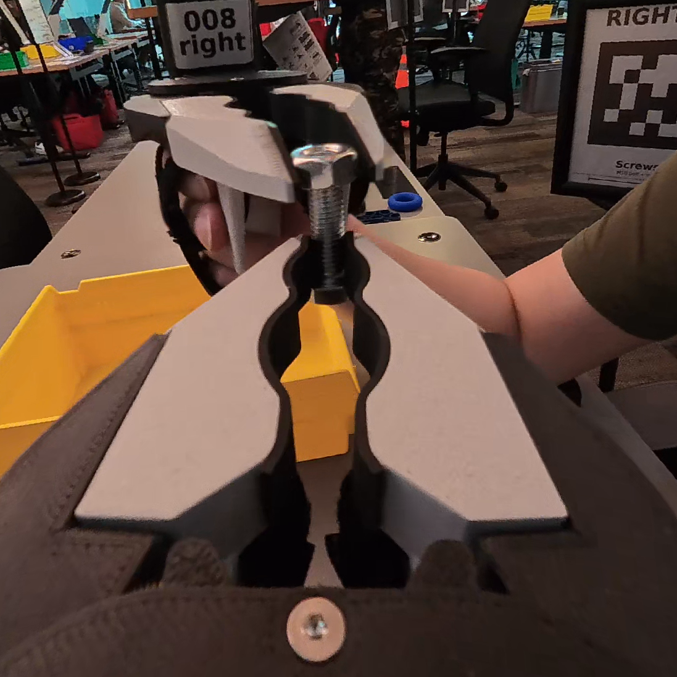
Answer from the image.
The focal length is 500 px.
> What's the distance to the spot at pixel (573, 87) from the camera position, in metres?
About 0.729 metres.
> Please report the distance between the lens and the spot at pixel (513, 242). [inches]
Depth: 87.2 inches.
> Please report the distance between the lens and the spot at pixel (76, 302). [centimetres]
The camera is 51.5 centimetres from the spot at pixel (76, 302).
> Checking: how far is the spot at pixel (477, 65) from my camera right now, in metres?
About 2.221 metres from the camera.
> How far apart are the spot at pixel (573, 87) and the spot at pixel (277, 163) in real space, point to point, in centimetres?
Close to 79.5 centimetres.
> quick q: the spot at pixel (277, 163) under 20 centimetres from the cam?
yes
